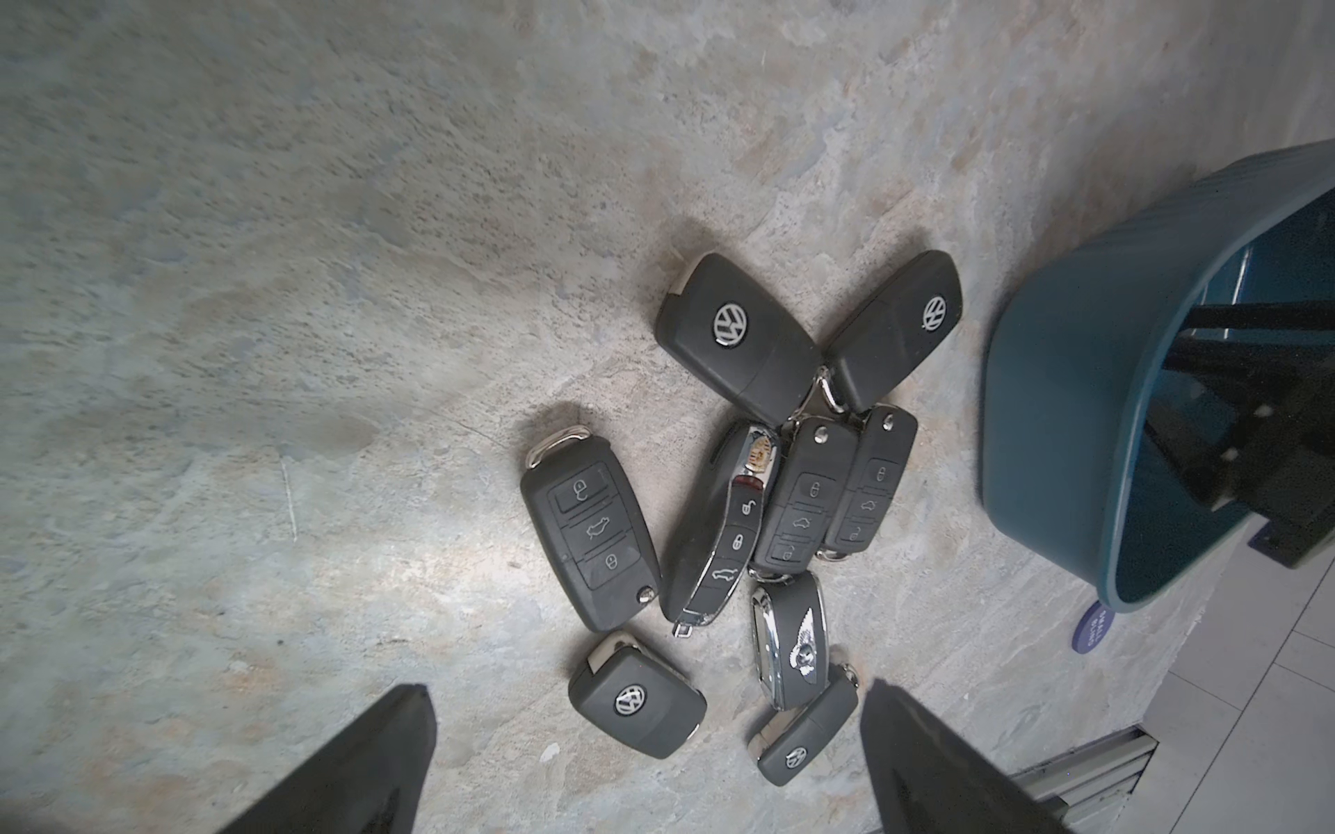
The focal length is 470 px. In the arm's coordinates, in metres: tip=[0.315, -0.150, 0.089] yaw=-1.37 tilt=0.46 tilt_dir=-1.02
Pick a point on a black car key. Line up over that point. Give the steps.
Black car key: at (581, 502)
Going straight down, the gripper lands at: (568, 549)
Gap right in the picture ≈ 0.005 m
Gap up in the picture ≈ 0.014 m
Picture right, in the arm's axes = (cos(yaw), sin(yaw)) = (cos(-1.37), sin(-1.37)) = (0.199, -0.980)
Picture up, in the arm's axes = (-sin(yaw), cos(yaw)) = (0.980, 0.199)
Move = gap right × picture right + gap up × picture up = 0.005 × (0.199, -0.980) + 0.014 × (0.980, 0.199) = (0.015, -0.002) m
New position = tip + move = (0.315, -0.150) + (0.015, -0.002) = (0.330, -0.152) m
Length of the move = √(0.015² + (-0.002)²) = 0.015 m
Lined up before moving (within 0.02 m)? 0.015 < 0.02, so yes
